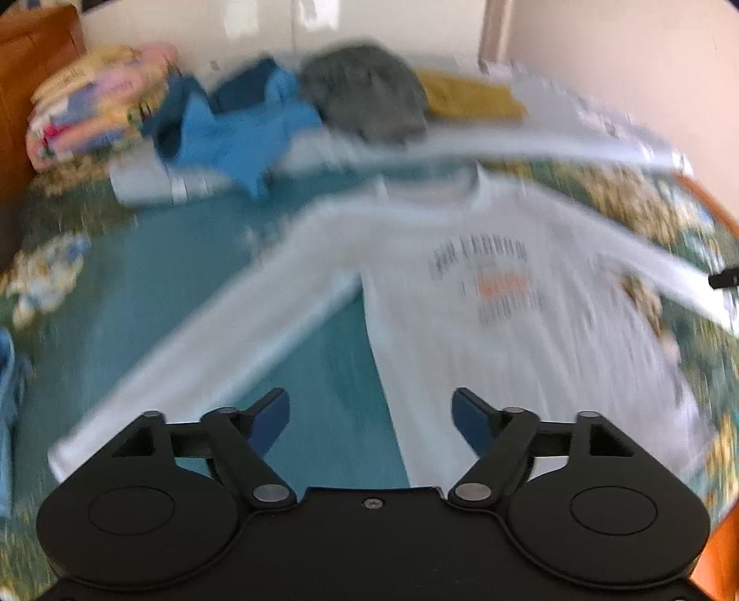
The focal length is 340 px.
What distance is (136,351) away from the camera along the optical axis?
29.2 cm

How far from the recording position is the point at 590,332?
314 mm

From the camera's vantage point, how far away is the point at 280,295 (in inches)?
13.46

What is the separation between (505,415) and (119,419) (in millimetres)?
316

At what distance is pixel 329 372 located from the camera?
29.1cm

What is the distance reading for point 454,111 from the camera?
0.564 metres

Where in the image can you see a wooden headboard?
(28, 70)

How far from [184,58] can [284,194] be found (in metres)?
1.450

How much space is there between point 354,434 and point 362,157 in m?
0.422

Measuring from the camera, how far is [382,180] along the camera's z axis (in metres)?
0.460

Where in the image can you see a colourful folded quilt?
(93, 107)

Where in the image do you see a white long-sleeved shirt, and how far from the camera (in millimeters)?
[508,352], 299 millimeters

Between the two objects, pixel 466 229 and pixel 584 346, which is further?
pixel 466 229

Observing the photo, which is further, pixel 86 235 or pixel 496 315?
pixel 86 235

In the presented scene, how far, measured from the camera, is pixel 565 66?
198.5cm

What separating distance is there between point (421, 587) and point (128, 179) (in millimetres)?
583

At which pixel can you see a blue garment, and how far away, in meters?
(240, 134), 0.418 meters

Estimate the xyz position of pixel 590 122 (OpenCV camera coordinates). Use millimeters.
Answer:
(592, -512, 711)

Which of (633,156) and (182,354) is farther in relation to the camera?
(633,156)

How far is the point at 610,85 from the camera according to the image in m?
1.653

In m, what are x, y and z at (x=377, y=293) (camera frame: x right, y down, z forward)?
(0.002, -0.014, 0.338)
